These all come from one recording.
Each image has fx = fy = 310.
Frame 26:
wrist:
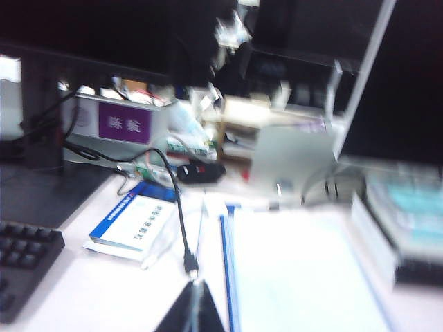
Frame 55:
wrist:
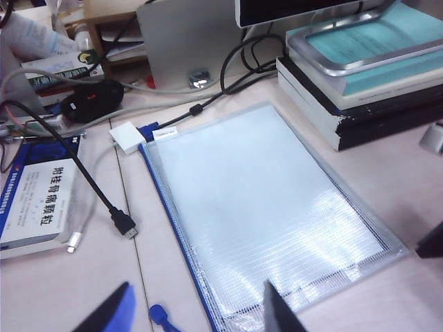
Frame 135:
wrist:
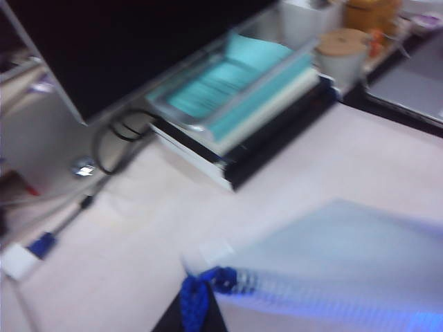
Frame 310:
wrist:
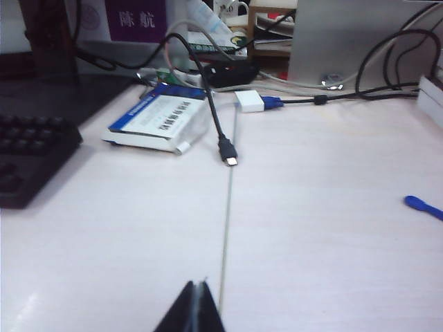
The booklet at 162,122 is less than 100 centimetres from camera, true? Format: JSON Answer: {"answer": true}
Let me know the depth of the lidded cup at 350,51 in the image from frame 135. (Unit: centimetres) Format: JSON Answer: {"answer_cm": 58.4}
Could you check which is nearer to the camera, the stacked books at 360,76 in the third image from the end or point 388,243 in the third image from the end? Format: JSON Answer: {"answer": "point 388,243 in the third image from the end"}
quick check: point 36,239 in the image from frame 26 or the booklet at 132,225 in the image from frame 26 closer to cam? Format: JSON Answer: {"answer": "point 36,239 in the image from frame 26"}
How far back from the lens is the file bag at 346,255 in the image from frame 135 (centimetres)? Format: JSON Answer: {"answer_cm": 38.2}
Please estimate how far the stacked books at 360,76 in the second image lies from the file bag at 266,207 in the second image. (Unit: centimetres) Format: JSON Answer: {"answer_cm": 23.5}
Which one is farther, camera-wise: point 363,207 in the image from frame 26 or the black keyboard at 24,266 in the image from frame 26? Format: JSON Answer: {"answer": "point 363,207 in the image from frame 26"}
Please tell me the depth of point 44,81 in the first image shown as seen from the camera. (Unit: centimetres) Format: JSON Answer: {"answer_cm": 55.9}
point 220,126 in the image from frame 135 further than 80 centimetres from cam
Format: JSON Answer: {"answer": false}
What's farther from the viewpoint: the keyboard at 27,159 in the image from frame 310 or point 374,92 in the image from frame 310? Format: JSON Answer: {"answer": "point 374,92 in the image from frame 310"}
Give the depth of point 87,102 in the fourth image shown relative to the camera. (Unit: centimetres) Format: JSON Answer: {"answer_cm": 52.5}
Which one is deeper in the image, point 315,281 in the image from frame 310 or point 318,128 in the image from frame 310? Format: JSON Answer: {"answer": "point 318,128 in the image from frame 310"}
